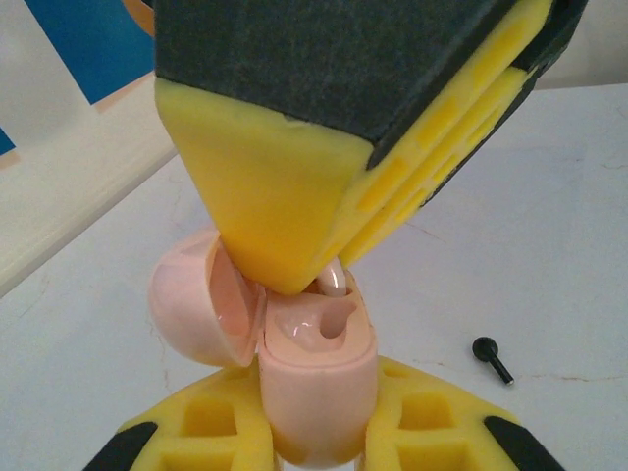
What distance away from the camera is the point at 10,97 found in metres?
0.49

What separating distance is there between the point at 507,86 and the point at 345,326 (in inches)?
2.25

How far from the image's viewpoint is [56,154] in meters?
0.54

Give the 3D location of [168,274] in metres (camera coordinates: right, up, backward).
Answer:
(-0.024, -0.006, -0.062)

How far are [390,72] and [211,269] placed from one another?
0.04 m

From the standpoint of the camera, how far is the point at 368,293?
32.3 cm

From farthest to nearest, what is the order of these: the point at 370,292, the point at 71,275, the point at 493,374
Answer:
1. the point at 71,275
2. the point at 370,292
3. the point at 493,374

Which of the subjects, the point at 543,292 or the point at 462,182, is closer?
the point at 543,292

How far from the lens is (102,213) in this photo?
0.59 meters

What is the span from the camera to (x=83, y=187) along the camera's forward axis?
0.57m

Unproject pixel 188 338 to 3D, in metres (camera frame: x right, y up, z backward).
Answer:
(-0.020, -0.017, -0.063)

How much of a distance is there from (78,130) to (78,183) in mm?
76

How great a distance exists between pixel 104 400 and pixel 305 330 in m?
0.32

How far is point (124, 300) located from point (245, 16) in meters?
0.41

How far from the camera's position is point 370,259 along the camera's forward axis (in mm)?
353

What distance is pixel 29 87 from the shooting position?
0.51 m

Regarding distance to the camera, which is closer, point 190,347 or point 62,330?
point 190,347

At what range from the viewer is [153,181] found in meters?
0.61

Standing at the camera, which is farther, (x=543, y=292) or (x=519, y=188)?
(x=519, y=188)

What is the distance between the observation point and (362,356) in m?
0.06

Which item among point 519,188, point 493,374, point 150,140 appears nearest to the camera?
point 493,374

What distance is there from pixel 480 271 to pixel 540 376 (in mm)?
94

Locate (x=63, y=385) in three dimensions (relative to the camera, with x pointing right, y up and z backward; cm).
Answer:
(-21.9, -13.1, -33.2)
